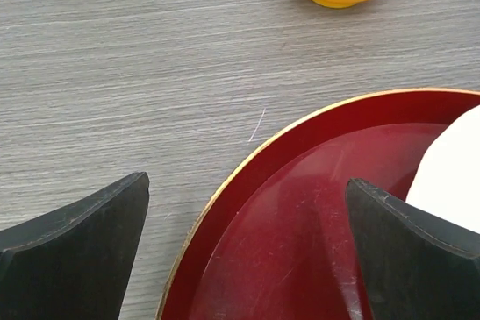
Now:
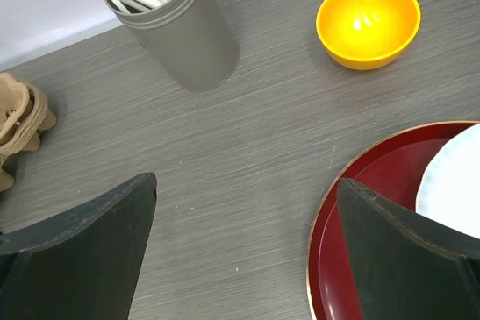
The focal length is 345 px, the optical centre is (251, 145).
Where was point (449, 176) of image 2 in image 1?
[464, 174]
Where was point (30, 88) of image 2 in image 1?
out of view
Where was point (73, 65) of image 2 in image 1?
out of view
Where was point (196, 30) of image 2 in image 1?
out of view
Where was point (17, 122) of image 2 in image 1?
out of view
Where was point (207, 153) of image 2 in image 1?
[47, 87]
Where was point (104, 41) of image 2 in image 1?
out of view
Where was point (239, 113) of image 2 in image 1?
[122, 37]
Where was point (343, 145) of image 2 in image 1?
[279, 109]
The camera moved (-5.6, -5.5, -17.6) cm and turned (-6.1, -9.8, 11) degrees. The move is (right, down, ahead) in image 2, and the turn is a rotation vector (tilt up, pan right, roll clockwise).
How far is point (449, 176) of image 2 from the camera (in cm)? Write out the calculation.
Same point in image 1: (464, 174)
Lens distortion: small
With the camera's turn undone = (464, 174) rotated by (6.1, 9.8, -11) degrees = (555, 86)
Shift in x = 555 - 449 = 106 px
Pixels from centre = 555 - 251 = 304 px
Depth = (focal length × move right - pixels from centre × move ahead) / shift = (345 × (-5.6) - 304 × (-17.6)) / 106 = (-1932 - (-5350.4)) / 106 = 3418.4 / 106 = 32.2 cm
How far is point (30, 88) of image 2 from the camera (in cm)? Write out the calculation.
Same point in image 1: out of view, so can't triangulate
Estimated depth ≈ 47.0 cm
